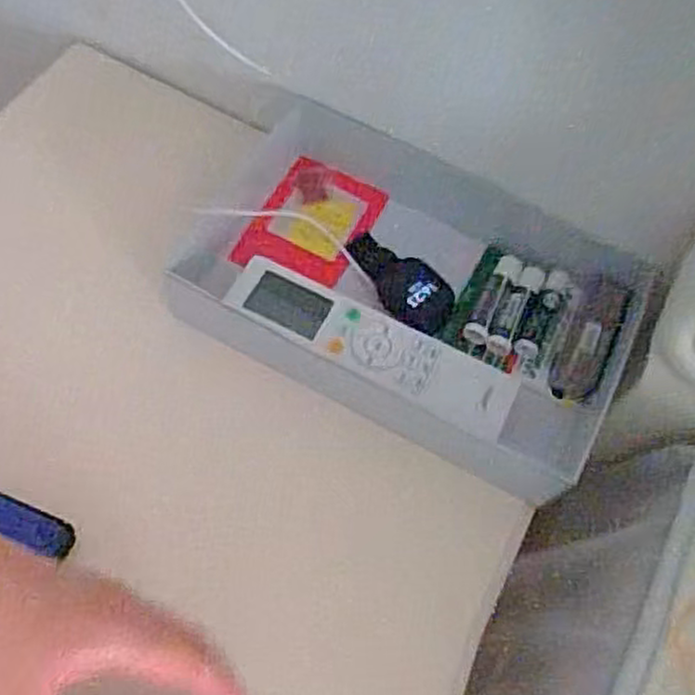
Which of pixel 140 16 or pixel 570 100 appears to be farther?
pixel 140 16

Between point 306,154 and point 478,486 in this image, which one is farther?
point 306,154

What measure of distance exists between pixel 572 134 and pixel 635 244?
8.0 centimetres

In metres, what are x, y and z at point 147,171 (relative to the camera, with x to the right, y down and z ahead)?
(-0.135, -0.119, 0.503)

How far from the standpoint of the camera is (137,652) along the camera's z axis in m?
0.28

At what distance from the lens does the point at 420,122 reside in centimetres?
47.8

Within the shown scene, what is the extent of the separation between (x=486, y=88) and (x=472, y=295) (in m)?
0.13

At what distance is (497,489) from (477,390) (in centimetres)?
5.9

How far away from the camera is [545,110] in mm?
449

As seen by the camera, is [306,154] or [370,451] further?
[306,154]

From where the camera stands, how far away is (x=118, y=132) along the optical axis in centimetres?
50.5

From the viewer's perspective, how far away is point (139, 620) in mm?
288

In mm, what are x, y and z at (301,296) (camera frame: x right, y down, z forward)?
(-28, -31, 458)

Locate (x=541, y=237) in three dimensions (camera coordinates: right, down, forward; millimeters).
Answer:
(128, -73, 491)

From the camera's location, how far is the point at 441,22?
0.43 meters

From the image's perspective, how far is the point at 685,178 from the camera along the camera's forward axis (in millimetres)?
441

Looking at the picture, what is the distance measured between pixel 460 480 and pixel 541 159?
20.7cm

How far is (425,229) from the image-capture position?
514mm

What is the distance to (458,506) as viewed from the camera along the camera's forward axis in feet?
1.46

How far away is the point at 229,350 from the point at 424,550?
16.8 cm

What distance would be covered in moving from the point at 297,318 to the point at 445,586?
0.590 ft
